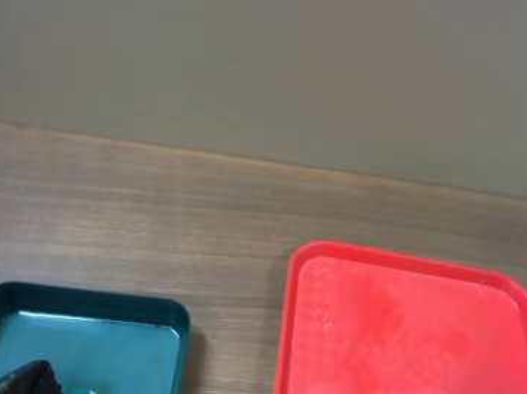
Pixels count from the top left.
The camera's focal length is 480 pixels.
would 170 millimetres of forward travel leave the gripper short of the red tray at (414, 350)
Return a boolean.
True

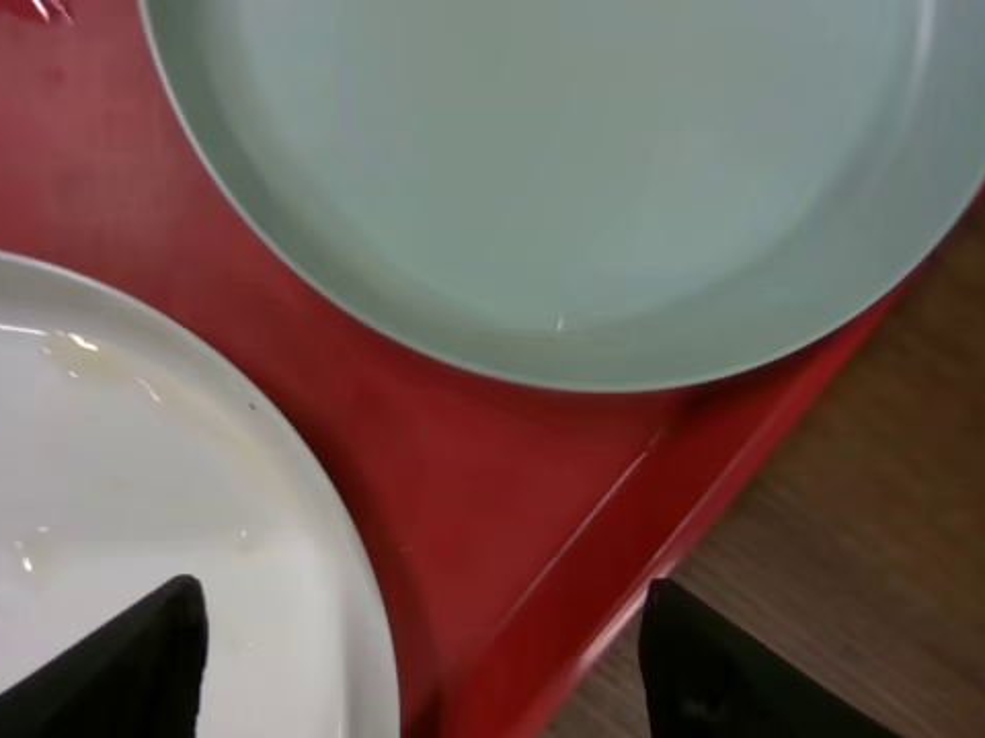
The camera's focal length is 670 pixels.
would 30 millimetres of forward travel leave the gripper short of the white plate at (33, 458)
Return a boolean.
True

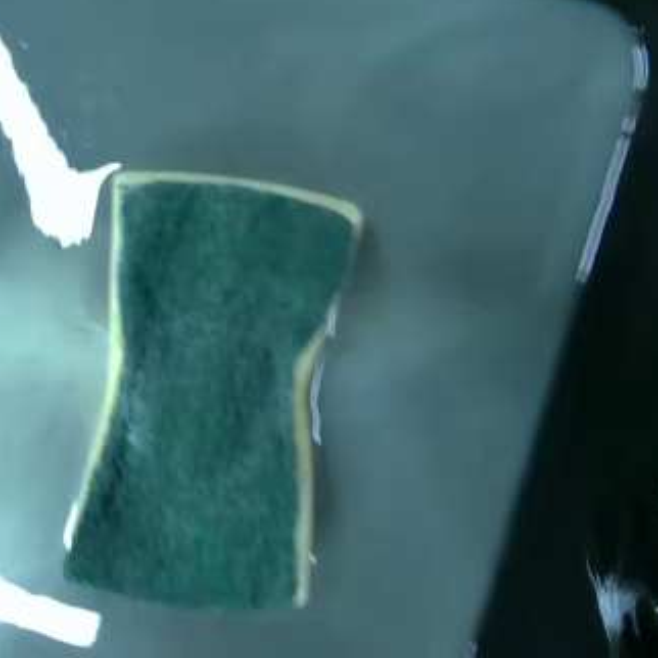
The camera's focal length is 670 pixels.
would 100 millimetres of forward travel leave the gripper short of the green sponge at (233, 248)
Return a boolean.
False

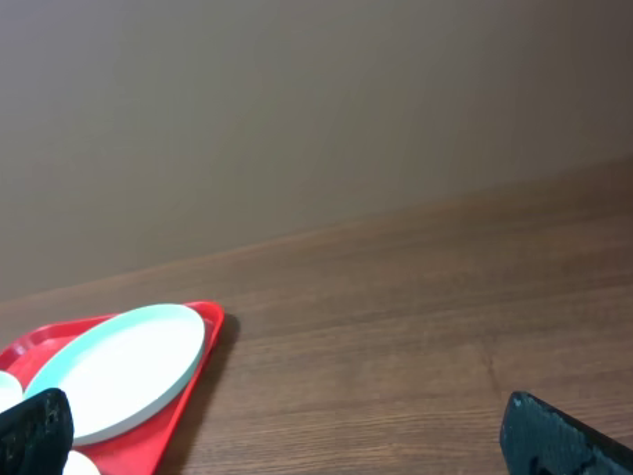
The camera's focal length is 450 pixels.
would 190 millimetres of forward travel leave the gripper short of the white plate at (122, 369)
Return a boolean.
True

